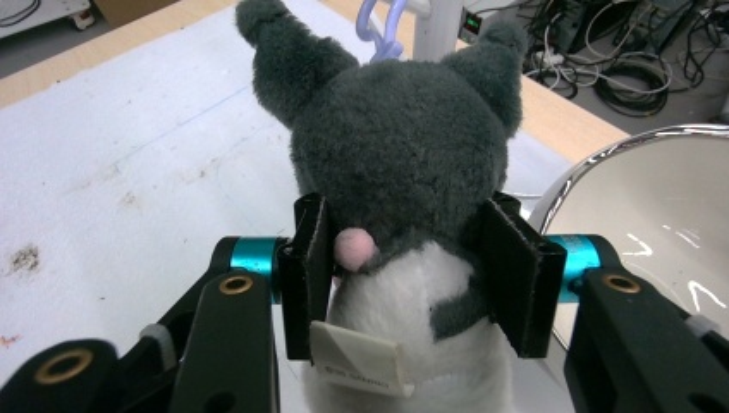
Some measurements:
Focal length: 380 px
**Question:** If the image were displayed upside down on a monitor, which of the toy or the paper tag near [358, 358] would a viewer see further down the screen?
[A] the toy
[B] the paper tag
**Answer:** A

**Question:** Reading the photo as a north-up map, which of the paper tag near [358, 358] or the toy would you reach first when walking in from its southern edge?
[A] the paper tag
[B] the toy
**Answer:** A

